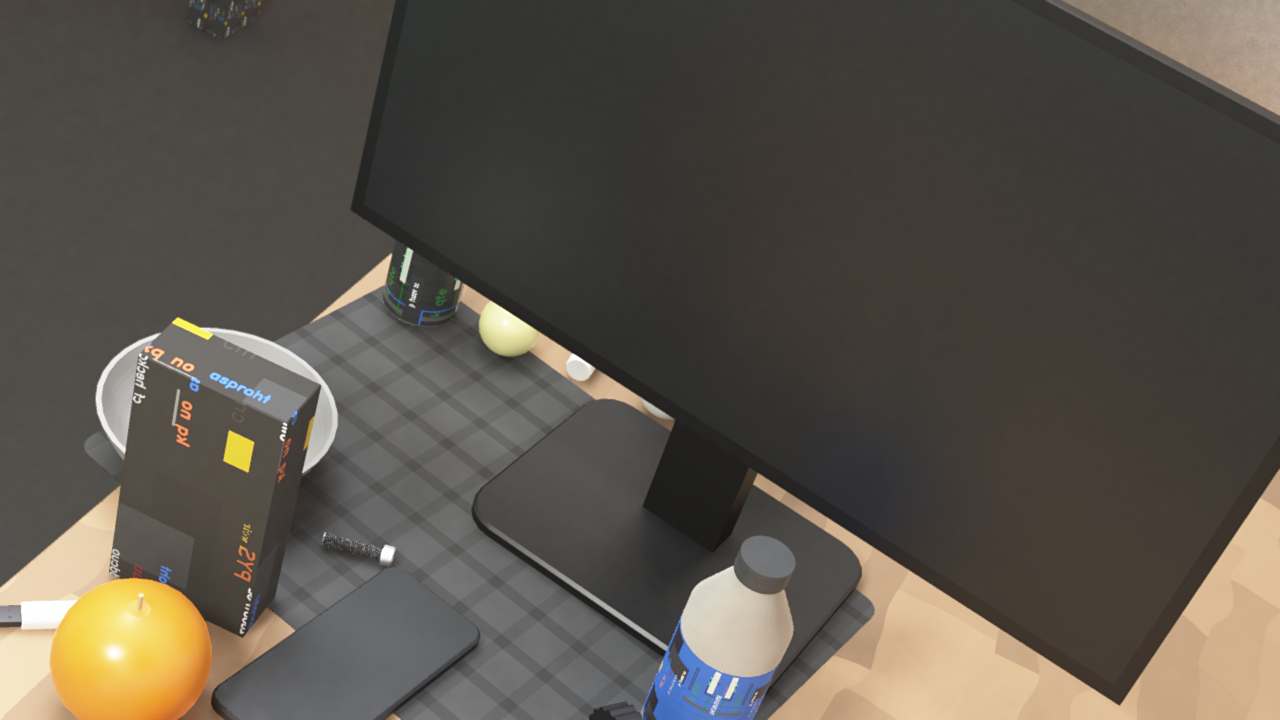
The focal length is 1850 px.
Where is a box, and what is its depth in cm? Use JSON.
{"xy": [211, 473], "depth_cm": 96.9}
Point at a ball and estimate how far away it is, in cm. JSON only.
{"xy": [505, 332], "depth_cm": 125.3}
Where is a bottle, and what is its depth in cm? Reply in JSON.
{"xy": [727, 640], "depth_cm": 97.5}
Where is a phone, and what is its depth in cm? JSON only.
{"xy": [353, 657], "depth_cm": 103.3}
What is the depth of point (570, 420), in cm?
123.3
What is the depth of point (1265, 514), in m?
1.383
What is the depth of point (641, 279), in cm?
109.4
